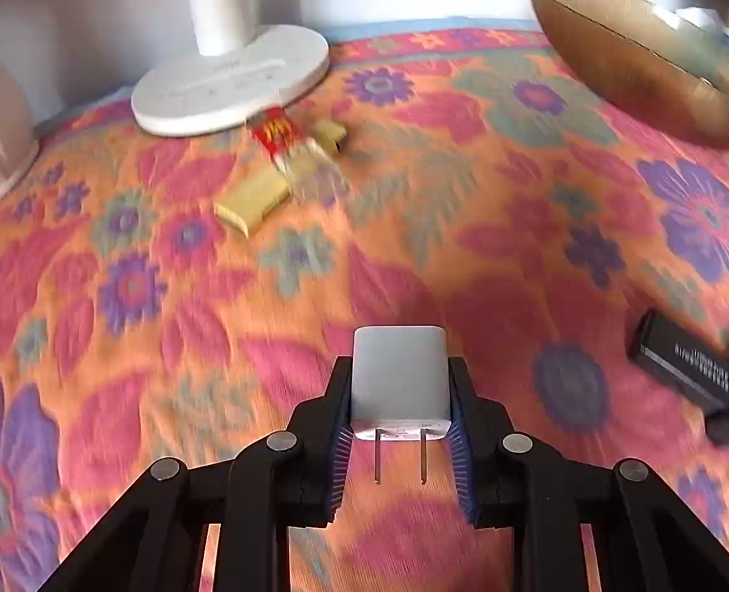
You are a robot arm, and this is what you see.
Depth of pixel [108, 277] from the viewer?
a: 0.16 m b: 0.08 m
a
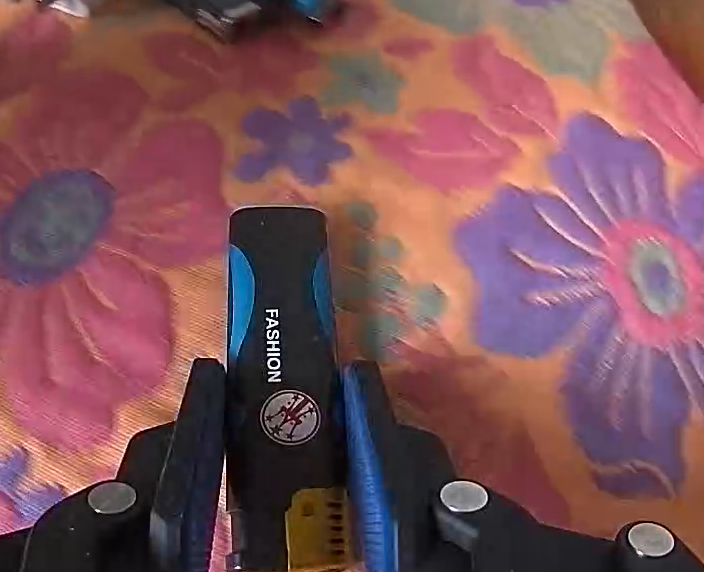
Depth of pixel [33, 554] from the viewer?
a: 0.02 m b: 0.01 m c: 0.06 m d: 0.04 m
c
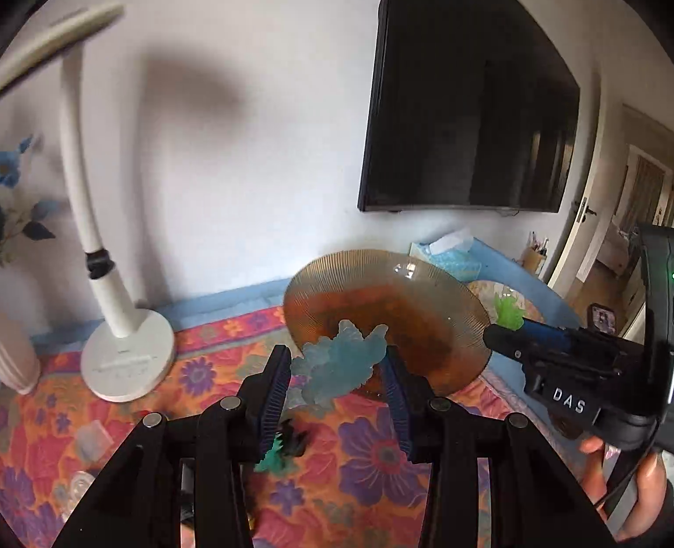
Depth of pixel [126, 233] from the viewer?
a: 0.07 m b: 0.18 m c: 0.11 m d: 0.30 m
d
